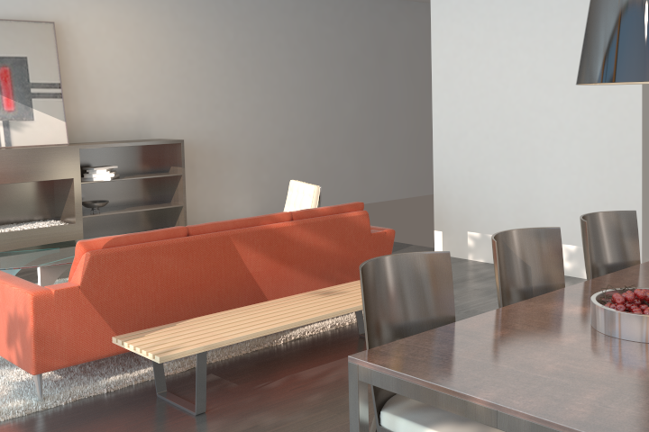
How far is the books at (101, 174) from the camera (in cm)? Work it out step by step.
Opposite edges: (83, 175), (115, 175)
True span ~ 35.1 cm
Span in pixels = 115 - 83 = 32 px
Focal length ~ 800 px
Distance = focal length * true span / span in pixels = 800 * 35.1 / 32 = 877.5 cm
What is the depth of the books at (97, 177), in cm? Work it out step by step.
Opposite edges: (82, 177), (117, 176)
True span ~ 39.1 cm
Span in pixels = sqrt((117 - 82)**2 + (177 - 176)**2) = 35 px
Distance = focal length * true span / span in pixels = 800 * 39.1 / 35 = 893.7 cm
